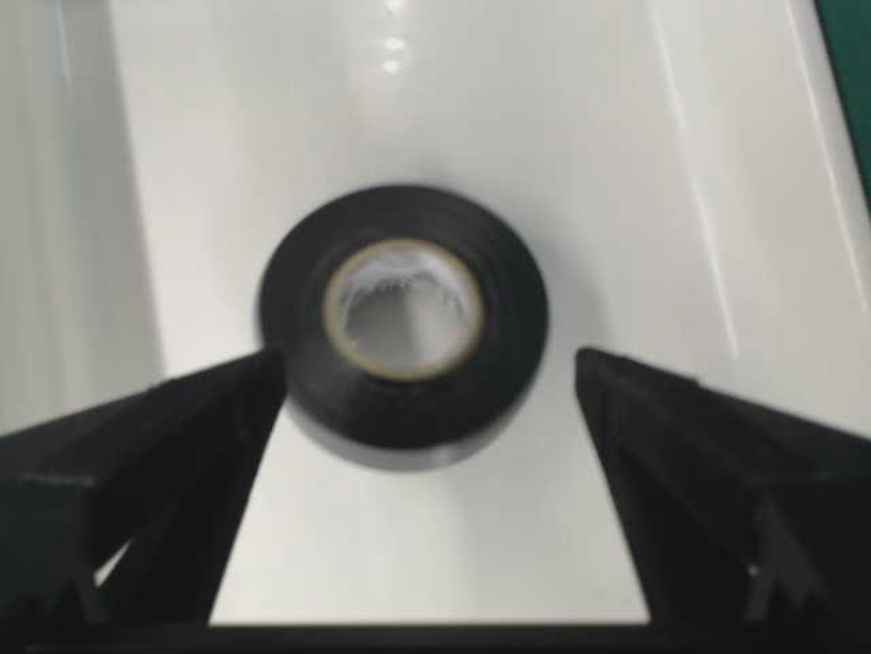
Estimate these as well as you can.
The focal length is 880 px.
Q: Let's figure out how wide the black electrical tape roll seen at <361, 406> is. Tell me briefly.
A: The black electrical tape roll seen at <361, 406>: about 0.073 m.
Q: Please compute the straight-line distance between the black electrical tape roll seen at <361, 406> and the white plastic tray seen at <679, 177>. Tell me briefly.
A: They're about 0.122 m apart.
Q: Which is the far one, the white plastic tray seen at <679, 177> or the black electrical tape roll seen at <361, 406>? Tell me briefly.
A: That would be the white plastic tray.
